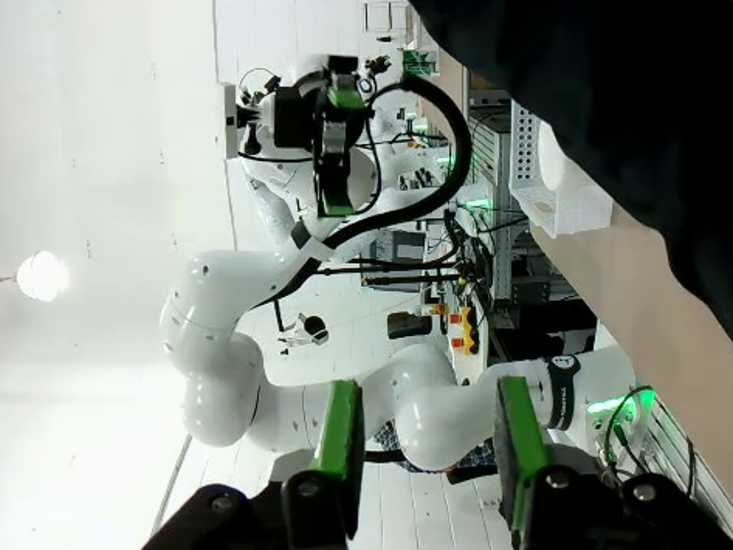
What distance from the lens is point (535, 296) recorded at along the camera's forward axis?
2118 mm

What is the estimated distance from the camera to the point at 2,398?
391.6cm

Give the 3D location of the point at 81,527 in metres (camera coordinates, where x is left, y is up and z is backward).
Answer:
(1.814, -1.580, -2.951)

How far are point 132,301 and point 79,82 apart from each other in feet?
6.602

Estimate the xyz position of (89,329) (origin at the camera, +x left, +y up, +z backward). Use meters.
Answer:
(2.624, -0.519, -4.824)

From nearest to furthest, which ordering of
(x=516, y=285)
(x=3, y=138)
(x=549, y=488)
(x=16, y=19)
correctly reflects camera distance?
(x=549, y=488) → (x=516, y=285) → (x=16, y=19) → (x=3, y=138)

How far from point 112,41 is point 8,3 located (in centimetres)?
105.7

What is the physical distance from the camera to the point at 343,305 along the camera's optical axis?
4703mm

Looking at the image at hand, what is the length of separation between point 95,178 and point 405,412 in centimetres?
431.8

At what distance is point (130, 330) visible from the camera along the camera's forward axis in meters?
4.856

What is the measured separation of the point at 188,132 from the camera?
4232 mm

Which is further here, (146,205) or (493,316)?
(146,205)

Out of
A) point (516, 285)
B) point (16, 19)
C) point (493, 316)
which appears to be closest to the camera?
point (516, 285)

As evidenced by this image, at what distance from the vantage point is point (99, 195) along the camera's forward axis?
4.372m

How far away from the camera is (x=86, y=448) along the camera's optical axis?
3.556 metres

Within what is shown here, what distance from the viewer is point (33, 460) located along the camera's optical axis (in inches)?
133.61

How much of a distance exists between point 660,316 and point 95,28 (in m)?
4.509

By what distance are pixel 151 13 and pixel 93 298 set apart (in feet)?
8.510

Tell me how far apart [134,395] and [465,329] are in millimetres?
3095

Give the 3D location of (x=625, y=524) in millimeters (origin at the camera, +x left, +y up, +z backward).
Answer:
(-47, -47, -89)

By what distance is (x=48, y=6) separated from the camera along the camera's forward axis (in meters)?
3.603

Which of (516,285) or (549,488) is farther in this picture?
(516,285)

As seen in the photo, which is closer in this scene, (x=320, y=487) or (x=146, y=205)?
(x=320, y=487)
